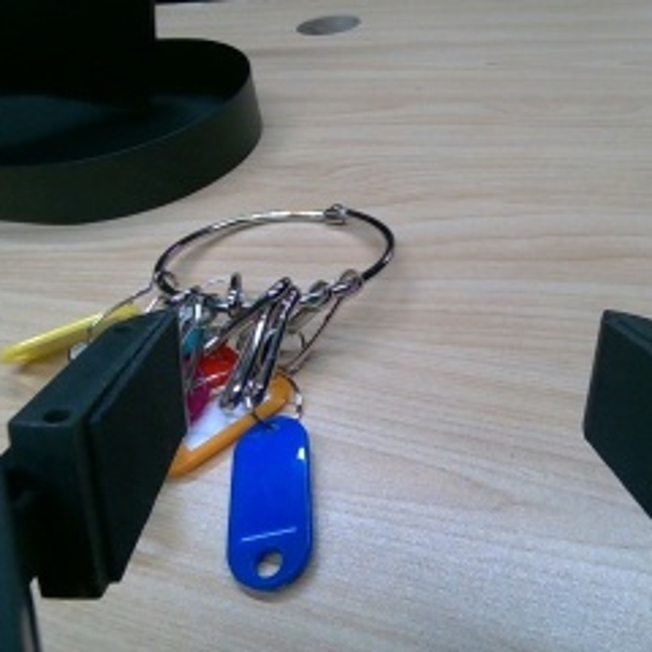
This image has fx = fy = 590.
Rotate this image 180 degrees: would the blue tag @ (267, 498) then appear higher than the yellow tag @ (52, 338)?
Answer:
yes
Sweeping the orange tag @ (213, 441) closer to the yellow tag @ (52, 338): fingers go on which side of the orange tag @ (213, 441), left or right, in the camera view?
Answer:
right
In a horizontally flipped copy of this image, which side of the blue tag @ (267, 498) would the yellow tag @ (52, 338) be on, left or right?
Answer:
right
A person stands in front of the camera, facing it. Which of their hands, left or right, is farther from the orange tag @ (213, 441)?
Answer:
left
